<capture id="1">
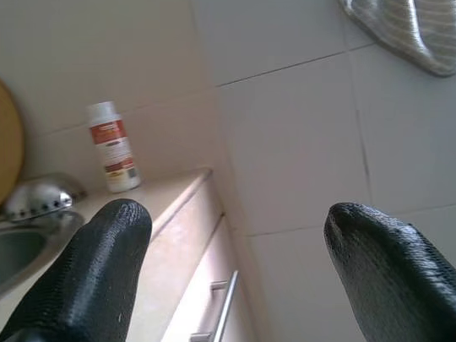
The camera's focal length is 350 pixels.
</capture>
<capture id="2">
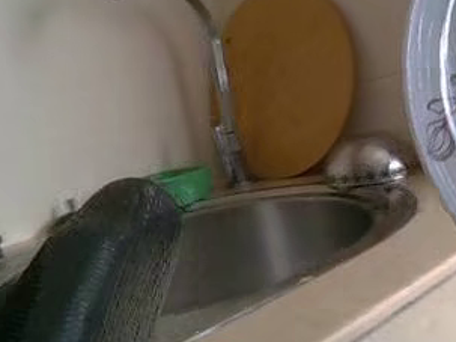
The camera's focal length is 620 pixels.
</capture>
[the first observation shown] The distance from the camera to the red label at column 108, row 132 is fifty centimetres.
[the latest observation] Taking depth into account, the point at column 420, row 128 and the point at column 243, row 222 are fifty-eight centimetres apart.
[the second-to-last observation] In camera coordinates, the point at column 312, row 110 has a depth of fifty-one centimetres.
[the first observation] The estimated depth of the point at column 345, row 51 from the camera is forty-eight centimetres.
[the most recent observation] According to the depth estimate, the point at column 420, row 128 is twenty-one centimetres from the camera.
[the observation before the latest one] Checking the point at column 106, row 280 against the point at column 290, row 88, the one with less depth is the point at column 106, row 280.
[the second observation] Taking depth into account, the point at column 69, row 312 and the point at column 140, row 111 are eighty-five centimetres apart.
